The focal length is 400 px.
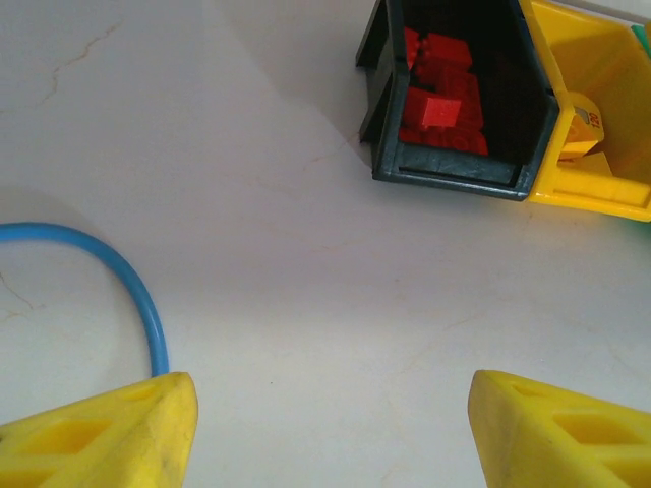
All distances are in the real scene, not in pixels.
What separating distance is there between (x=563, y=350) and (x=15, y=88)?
0.414 metres

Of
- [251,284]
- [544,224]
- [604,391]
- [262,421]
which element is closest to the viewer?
[262,421]

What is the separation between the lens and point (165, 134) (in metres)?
0.278

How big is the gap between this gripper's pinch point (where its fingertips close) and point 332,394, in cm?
14.1

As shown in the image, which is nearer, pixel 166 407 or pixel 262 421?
pixel 166 407

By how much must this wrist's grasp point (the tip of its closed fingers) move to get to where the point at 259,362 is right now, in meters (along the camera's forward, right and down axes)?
(0.130, -0.039, 0.032)

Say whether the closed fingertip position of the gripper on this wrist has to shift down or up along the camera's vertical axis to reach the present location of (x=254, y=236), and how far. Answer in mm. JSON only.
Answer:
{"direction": "up", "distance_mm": 39}

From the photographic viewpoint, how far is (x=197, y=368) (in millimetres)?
214

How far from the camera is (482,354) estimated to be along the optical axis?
26.0cm

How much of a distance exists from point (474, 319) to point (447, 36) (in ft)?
0.843

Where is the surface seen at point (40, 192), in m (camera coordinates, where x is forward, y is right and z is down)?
(0.238, -0.172, -0.030)

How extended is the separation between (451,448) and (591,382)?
11.9 cm

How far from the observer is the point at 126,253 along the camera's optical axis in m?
0.234

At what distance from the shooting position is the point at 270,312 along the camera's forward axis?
0.238 metres

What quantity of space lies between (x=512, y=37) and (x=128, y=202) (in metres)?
0.314

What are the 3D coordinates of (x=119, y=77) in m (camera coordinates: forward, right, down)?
(0.292, -0.152, -0.122)

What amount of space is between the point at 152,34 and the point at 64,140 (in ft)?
0.404

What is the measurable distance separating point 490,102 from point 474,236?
0.122 metres

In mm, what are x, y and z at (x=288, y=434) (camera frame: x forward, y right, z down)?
(210, -20, 101)

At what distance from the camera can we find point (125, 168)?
259mm

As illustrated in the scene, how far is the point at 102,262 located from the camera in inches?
8.92

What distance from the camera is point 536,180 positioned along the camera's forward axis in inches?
11.35

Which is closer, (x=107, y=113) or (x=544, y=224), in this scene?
(x=107, y=113)

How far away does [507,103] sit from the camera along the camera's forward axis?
31.4cm

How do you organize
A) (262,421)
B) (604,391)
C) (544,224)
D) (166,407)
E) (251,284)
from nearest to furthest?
(166,407), (262,421), (251,284), (604,391), (544,224)

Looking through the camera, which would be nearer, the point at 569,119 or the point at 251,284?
the point at 251,284

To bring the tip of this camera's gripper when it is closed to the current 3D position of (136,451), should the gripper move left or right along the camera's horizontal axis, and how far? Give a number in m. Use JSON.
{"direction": "left", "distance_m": 0.034}
